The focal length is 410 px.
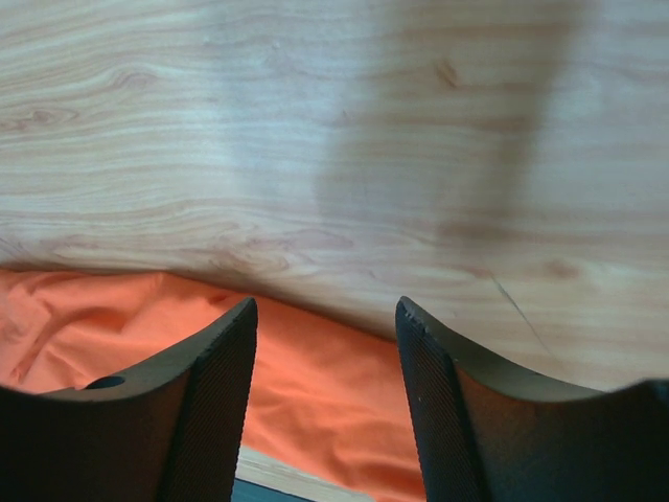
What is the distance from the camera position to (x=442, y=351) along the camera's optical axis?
9.2cm

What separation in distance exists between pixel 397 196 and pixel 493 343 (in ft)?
0.29

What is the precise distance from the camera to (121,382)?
0.07m

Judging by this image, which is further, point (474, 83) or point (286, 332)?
point (286, 332)

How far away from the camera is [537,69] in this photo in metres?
0.11

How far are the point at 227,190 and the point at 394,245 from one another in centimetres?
7.4

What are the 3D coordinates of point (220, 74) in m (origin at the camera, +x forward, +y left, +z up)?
(0.136, 0.037, 0.059)

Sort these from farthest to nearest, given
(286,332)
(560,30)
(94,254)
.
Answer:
(94,254)
(286,332)
(560,30)

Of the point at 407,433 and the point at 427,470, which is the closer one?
the point at 427,470

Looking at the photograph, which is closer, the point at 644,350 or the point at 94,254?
the point at 644,350

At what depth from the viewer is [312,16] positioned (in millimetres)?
115

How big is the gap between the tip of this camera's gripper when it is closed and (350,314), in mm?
57

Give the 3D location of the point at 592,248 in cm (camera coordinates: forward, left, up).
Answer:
(13.8, -9.0, 0.0)

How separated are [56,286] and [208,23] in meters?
0.21

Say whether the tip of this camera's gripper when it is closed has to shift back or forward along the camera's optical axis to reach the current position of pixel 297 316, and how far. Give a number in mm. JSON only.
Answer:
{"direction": "forward", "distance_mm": 56}

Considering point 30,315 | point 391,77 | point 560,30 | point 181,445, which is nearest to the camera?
point 181,445

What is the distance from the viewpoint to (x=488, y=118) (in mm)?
119

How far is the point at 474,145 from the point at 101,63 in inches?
5.35

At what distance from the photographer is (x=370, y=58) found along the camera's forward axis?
0.388 feet

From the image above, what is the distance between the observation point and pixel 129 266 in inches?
9.33

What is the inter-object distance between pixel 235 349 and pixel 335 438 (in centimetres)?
19.0

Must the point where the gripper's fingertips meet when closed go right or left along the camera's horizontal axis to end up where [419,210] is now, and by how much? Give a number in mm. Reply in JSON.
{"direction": "right", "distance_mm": 34}

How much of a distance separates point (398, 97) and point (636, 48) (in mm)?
60

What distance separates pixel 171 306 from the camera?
0.714ft

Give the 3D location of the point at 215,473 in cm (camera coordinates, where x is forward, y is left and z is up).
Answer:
(9.4, 2.7, -5.3)

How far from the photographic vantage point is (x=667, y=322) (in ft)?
0.49

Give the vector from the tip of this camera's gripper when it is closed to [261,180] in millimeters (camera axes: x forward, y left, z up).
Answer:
(13, 26, 48)
